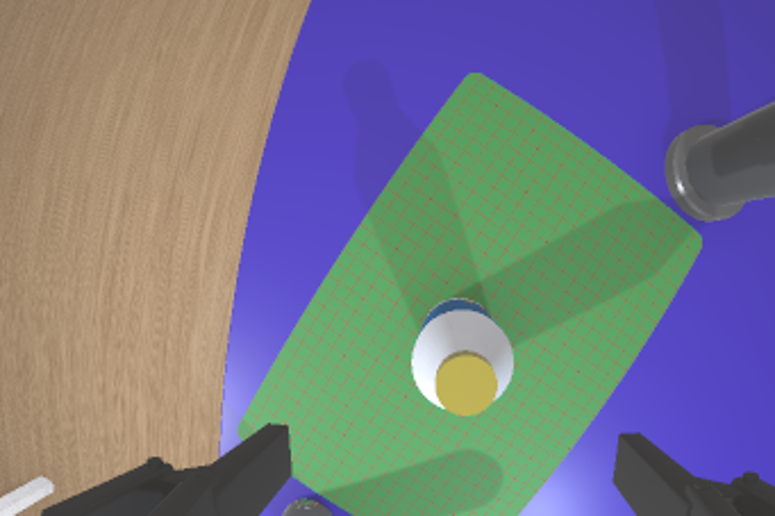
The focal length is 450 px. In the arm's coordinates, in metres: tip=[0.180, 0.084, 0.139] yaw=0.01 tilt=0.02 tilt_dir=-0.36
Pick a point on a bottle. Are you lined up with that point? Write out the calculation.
Bottle: pixel (462, 371)
Spot straight below the gripper: (451, 396)
Error right in the picture ≈ 0.005 m
Error up in the picture ≈ 0.012 m
Picture right, in the arm's axes = (cos(yaw), sin(yaw)) = (cos(0.01), sin(0.01)) = (1.000, 0.010)
Picture up, in the arm's axes = (-sin(yaw), cos(yaw)) = (-0.010, 1.000)
Move = error right · picture right + error up · picture up = 0.005 · (1.000, 0.010) + 0.012 · (-0.010, 1.000) = (0.005, 0.012) m
Goal = tip + move = (0.180, 0.084) + (0.005, 0.012) = (0.185, 0.096) m
Distance to move = √(0.005² + 0.012²) = 0.013 m
Lined up (within 0.02 m)? 0.013 < 0.02, so yes
